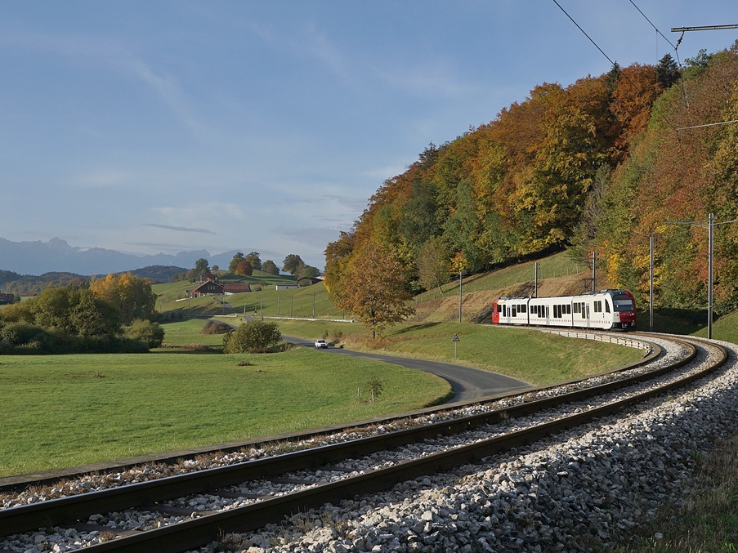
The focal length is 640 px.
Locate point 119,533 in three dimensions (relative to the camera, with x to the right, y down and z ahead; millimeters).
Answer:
(-2422, 2503, 6194)

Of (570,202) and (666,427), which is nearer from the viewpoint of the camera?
(666,427)

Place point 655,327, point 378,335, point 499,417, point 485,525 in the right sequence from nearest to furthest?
1. point 485,525
2. point 499,417
3. point 655,327
4. point 378,335

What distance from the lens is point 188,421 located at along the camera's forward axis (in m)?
25.3

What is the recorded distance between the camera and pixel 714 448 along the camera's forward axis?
11015mm

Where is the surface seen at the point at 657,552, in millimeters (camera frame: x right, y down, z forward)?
(2884, 2762, 6375)

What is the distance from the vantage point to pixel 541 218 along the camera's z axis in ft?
253

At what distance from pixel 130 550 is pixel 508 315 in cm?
5862

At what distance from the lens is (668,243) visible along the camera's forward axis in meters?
49.9

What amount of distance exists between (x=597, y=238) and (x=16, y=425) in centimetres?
5291

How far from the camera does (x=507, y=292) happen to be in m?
73.4

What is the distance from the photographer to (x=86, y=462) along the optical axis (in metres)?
13.4

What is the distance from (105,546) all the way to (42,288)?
7901 centimetres

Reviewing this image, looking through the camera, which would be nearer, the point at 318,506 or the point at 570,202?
the point at 318,506

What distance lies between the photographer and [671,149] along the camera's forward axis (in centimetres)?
5048

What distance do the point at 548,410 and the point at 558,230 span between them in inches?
2543

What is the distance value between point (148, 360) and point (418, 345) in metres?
25.6

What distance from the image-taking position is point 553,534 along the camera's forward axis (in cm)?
671

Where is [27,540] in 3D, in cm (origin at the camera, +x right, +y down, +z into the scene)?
(-327, 253, 610)

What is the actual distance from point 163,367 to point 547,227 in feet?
161

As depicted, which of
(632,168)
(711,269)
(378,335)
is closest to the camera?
(711,269)

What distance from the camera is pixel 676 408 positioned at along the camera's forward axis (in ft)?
43.5

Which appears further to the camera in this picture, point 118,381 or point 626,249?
point 626,249
